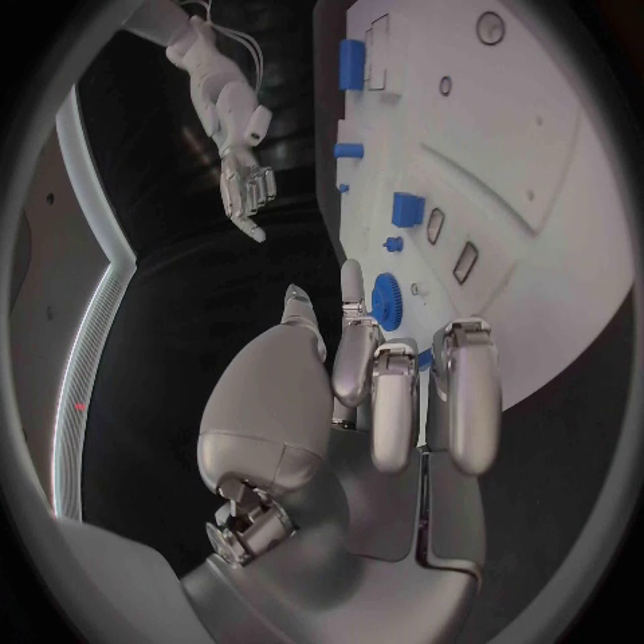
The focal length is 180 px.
Determine the distance from the round blue disc at 391,297 to the surface at 411,309. Tell me briefly. Answer: Straight line: 26 mm.
What depth does the camera see the round blue disc at 391,297 at? Tell me briefly. Answer: About 184 mm.
depth of the surface at 391,285
Tell me briefly. Answer: The surface at 391,285 sits about 182 mm away.
Give the depth of the surface at 411,309 relative to the camera. Tell me briefly. Answer: Approximately 164 mm.
